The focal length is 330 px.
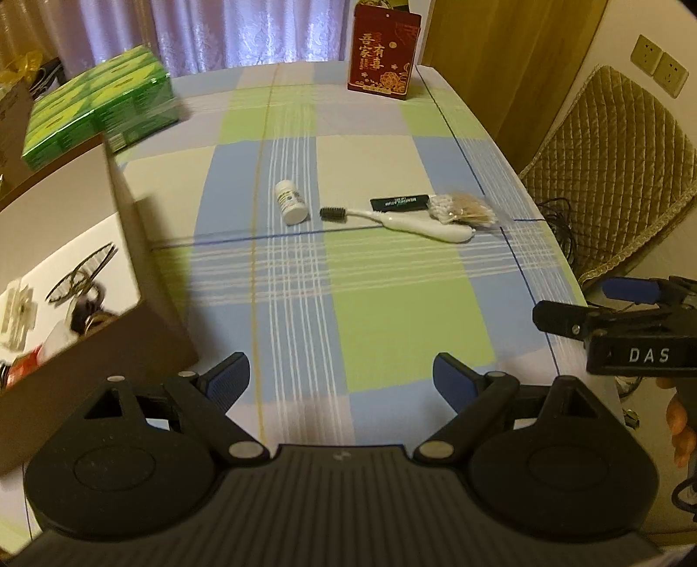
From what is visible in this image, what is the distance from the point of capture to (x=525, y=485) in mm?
44

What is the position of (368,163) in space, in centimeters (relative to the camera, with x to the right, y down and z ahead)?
(3.4, -14.9, 40.7)

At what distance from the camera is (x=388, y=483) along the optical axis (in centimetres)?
5.1

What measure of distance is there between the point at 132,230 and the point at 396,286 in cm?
25.1

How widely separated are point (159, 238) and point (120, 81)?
302mm

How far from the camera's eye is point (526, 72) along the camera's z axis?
621 millimetres

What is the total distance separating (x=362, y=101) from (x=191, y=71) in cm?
119.3

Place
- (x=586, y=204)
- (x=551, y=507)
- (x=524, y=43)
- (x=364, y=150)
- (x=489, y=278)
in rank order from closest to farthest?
(x=551, y=507)
(x=489, y=278)
(x=364, y=150)
(x=524, y=43)
(x=586, y=204)

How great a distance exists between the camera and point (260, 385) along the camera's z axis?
0.844ft

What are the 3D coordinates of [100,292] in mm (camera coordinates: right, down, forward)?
(-261, 16, 281)

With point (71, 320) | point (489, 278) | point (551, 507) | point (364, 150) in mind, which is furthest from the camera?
point (364, 150)

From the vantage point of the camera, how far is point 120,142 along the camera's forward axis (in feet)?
1.257

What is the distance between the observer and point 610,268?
57.1 centimetres

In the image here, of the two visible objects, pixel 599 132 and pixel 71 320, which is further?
pixel 599 132

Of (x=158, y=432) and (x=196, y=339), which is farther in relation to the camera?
(x=196, y=339)

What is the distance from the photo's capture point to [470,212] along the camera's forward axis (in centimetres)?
34.3

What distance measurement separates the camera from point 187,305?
0.289 meters

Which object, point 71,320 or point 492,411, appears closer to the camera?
point 492,411

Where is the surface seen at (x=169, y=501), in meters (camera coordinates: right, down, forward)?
(-0.030, 0.039, 0.041)

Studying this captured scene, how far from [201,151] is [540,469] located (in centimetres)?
47.7

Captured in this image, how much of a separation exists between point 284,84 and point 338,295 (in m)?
0.429

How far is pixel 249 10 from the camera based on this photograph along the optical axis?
100.2cm

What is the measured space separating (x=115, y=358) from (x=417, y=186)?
1.221 ft
